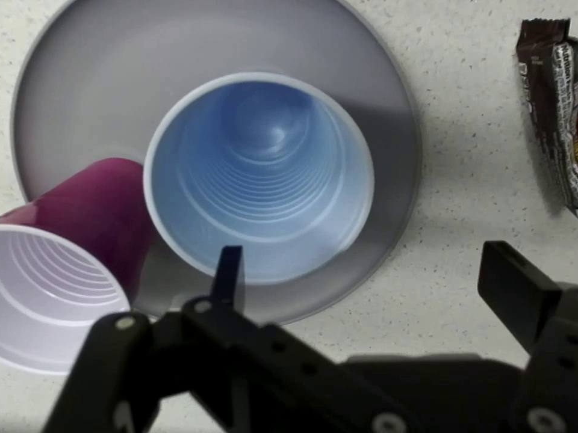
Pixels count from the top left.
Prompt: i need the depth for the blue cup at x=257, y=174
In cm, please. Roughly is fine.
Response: 28

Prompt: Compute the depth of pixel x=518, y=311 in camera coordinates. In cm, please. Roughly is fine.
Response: 14

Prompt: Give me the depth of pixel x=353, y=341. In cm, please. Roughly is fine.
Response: 39

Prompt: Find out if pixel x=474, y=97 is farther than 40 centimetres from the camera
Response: Nope

